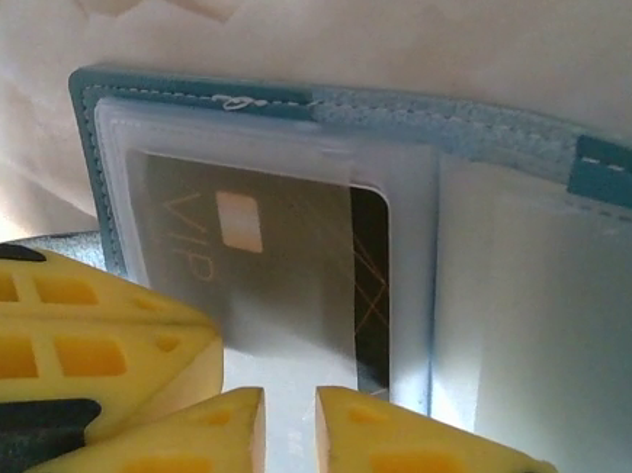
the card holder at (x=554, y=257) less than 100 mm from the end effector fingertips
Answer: Yep.
